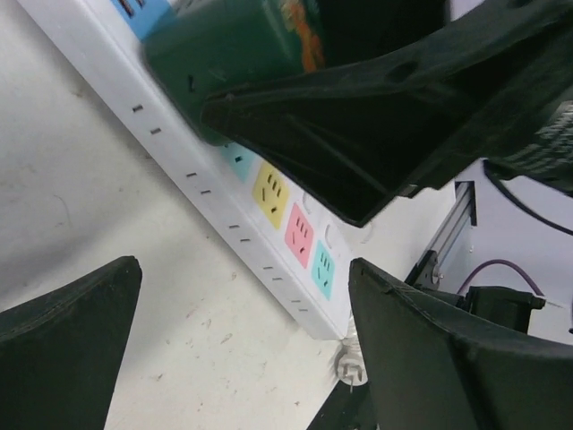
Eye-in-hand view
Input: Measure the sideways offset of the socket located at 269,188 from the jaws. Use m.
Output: 0.013 m right
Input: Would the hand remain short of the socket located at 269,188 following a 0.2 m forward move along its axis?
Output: No
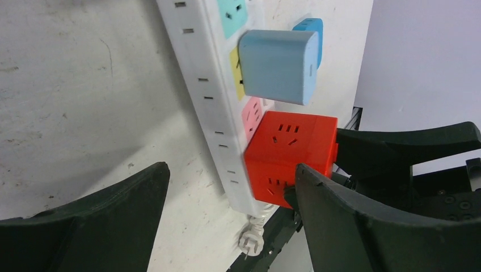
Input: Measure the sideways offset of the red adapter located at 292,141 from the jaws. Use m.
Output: 0.045 m right
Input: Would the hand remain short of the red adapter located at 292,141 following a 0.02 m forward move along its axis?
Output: Yes
